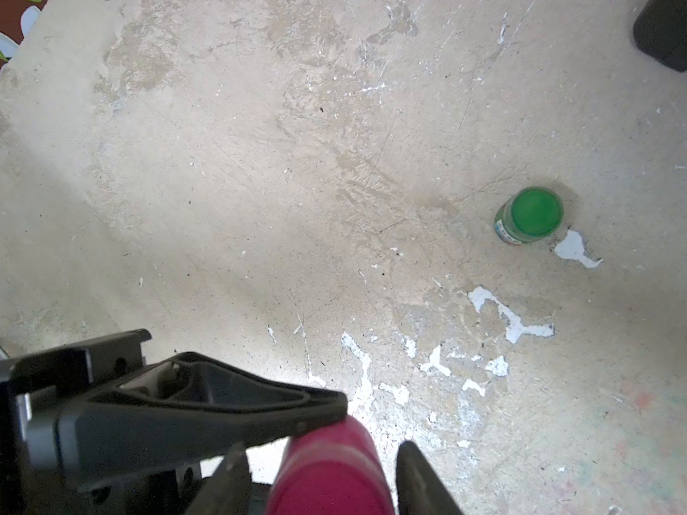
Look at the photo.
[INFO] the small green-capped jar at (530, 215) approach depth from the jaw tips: 15 cm.
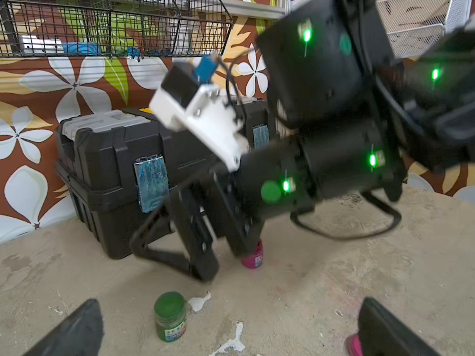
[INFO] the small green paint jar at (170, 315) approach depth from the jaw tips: 11 cm.
